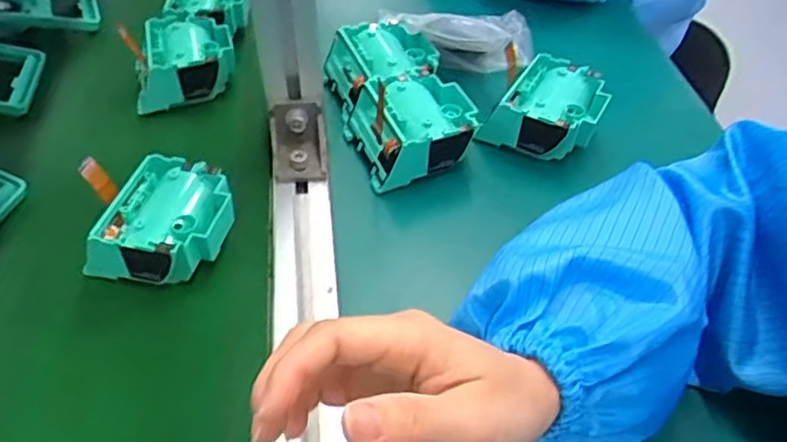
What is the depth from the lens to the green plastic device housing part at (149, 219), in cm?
39.3
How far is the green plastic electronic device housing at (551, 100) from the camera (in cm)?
47.0
